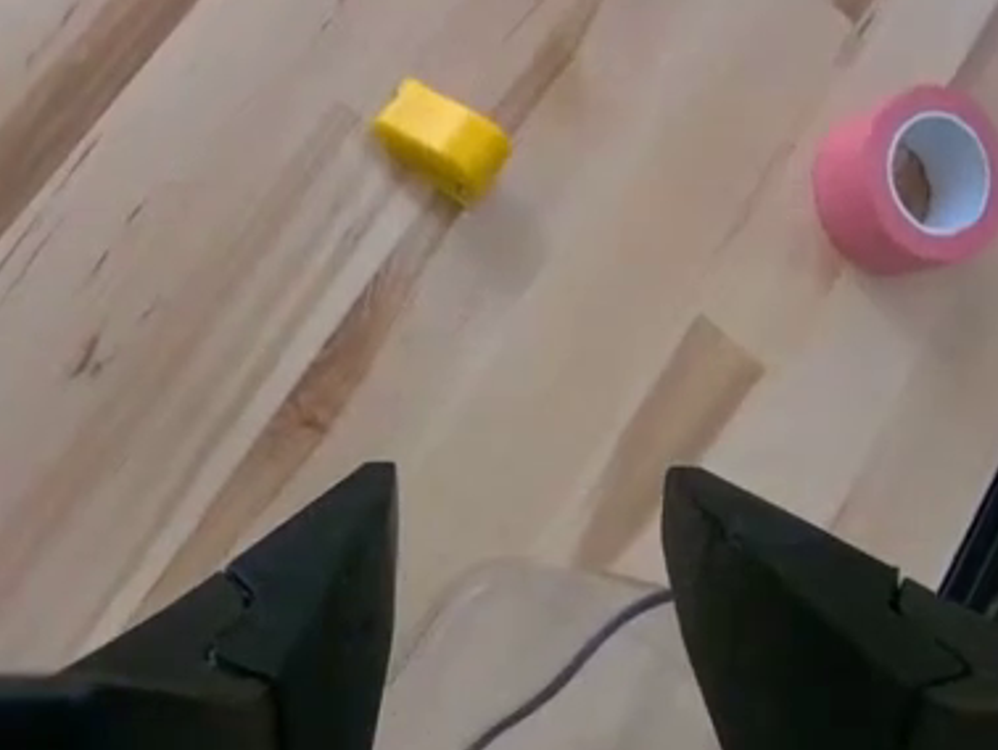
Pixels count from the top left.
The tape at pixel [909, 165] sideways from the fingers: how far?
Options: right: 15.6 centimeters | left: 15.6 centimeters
right: 15.6 centimeters
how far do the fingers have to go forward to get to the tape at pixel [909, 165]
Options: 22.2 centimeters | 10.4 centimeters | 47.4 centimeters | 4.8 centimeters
22.2 centimeters
